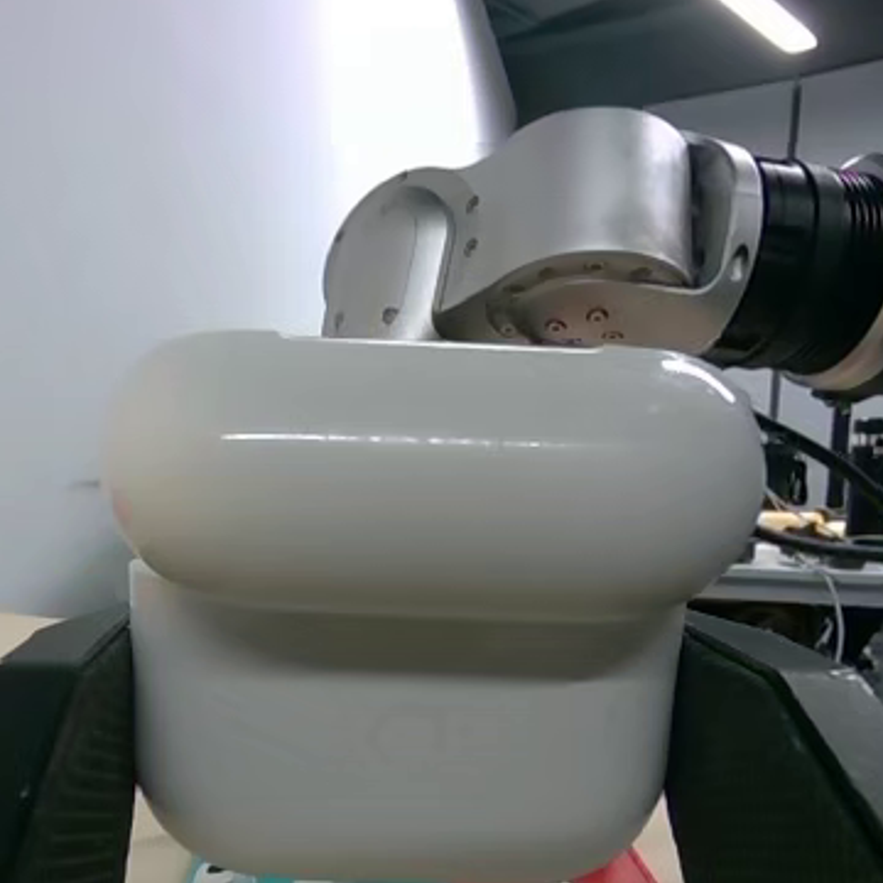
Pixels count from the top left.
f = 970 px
open gripper how much for the case? Spell it out. Two inches.
